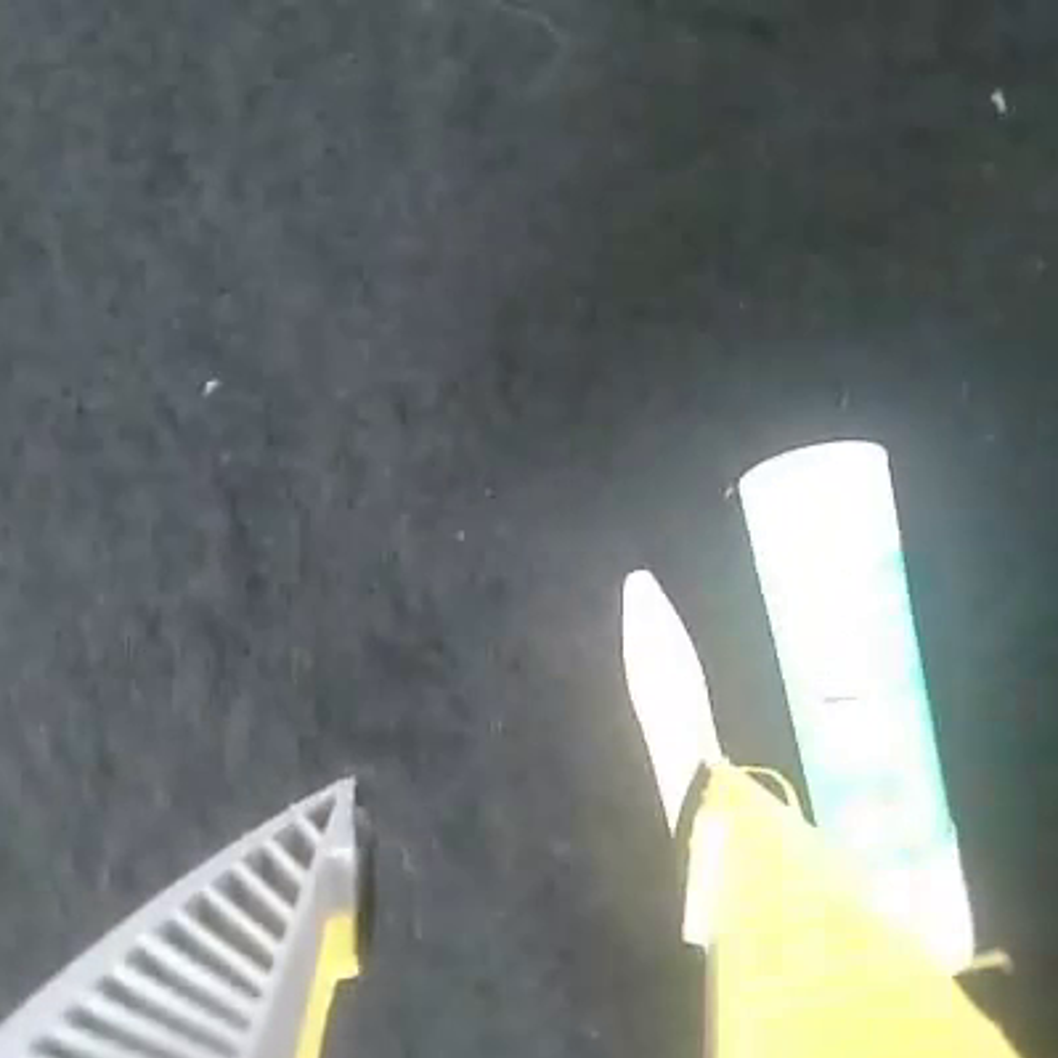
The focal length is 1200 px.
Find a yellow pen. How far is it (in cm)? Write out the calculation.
Pixel: (664, 685)
Edges: (631, 704), (705, 685)
Apparent span = sqrt((705 - 631)**2 + (704 - 685)**2) = 76 px
Physical span ~ 1.2 cm
Depth = focal length * physical span / apparent span = 1200 * 1.2 / 76 = 18.9 cm
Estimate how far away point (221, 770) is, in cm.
19.1
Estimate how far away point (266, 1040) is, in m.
0.092
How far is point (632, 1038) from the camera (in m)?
0.207
